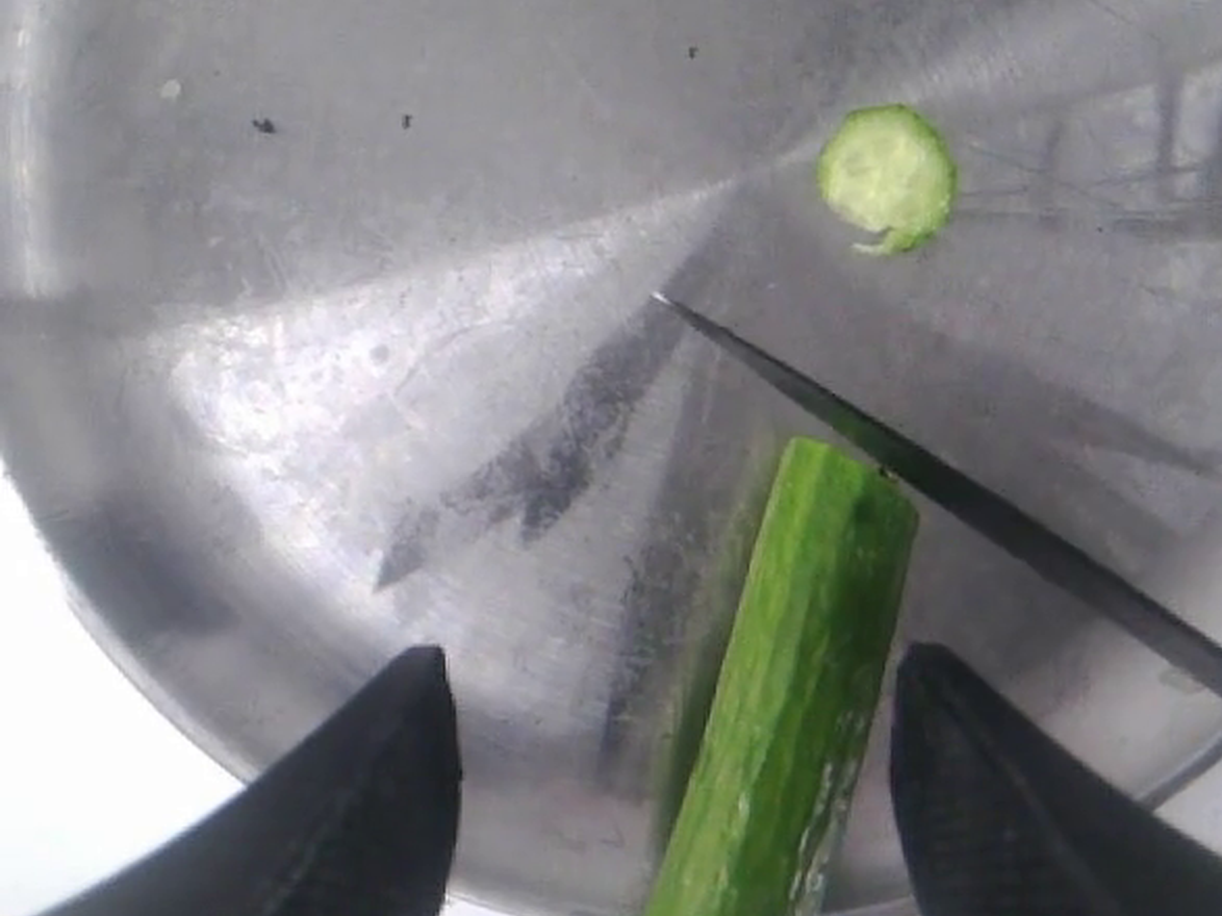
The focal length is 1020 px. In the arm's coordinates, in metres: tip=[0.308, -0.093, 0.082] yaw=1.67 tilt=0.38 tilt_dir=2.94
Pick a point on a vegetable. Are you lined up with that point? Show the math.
Vegetable: pixel (792, 681)
Where the gripper would land: (634, 634)
Gap right in the image ≈ 0.017 m
Gap up in the image ≈ 0.000 m
Image right, in the arm's axes = (cos(yaw), sin(yaw)) = (cos(1.67), sin(1.67)) = (-0.099, 0.995)
Image up, in the arm's axes = (-sin(yaw), cos(yaw)) = (-0.995, -0.099)
Move = gap right × image right + gap up × image up = 0.017 × (-0.099, 0.995) + 0.000 × (-0.995, -0.099) = (-0.002, 0.017) m
New position = tip + move = (0.308, -0.093) + (-0.002, 0.017) = (0.306, -0.076) m
Distance to move = √((-0.002)² + 0.017²) = 0.017 m
Lined up (within 0.02 m)? 0.017 < 0.02, so yes
